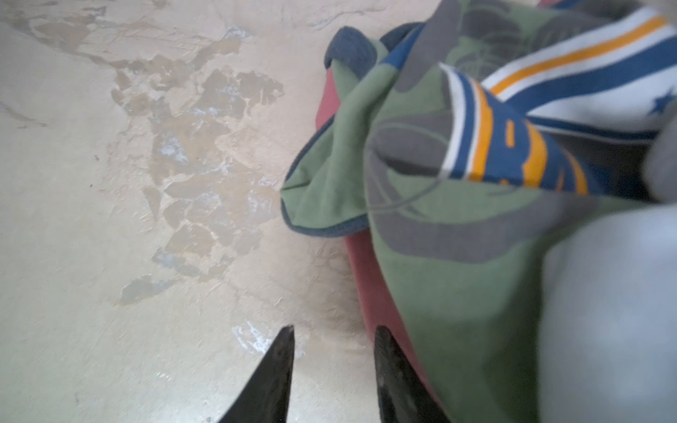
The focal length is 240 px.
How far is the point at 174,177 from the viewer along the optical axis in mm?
165

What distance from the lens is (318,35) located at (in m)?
0.193

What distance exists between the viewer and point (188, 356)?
142mm

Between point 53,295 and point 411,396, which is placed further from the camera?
point 53,295

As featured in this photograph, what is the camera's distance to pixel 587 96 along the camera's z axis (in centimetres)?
6.7

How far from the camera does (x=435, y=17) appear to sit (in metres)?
0.074

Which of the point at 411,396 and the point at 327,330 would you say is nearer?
the point at 411,396

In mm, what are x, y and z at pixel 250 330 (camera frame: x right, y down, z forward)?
(-52, 70, 146)

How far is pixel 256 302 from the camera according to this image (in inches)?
5.87

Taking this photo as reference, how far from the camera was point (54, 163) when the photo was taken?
0.543 feet

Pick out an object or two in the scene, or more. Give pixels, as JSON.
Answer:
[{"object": "pink cloth", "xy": [365, 279]}, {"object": "green garment", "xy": [439, 293]}]

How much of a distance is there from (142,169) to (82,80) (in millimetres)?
87

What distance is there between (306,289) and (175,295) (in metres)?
0.082

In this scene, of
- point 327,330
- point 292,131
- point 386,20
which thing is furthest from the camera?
point 386,20

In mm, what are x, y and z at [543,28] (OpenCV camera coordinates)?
(57, -46, 65)

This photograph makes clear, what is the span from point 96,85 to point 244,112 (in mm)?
114

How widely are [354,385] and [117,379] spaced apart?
139mm

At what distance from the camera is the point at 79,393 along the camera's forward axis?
0.137 meters
